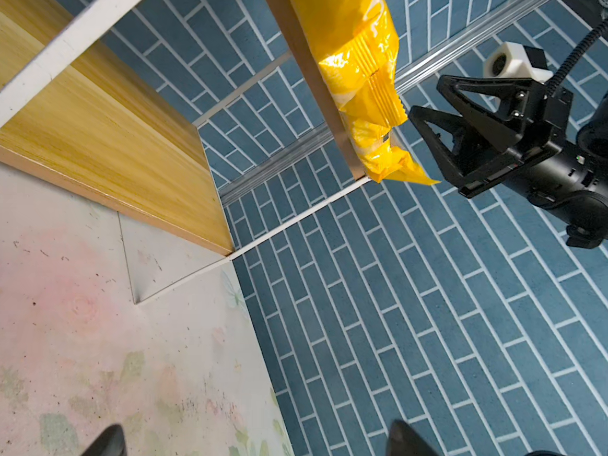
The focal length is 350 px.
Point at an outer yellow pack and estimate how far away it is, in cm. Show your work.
Position in the image: (338, 3)
Edge pixels: (312, 53), (391, 19)
Size in the image = sqrt((391 - 312)^2 + (53 - 19)^2) = 86 px
Actual size ≈ 3.9 cm
Depth = focal length * actual size / size in the image = 350 * 3.9 / 86 = 15.9 cm
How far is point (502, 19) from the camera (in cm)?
72.1
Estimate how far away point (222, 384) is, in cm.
57.8
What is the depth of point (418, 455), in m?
0.08
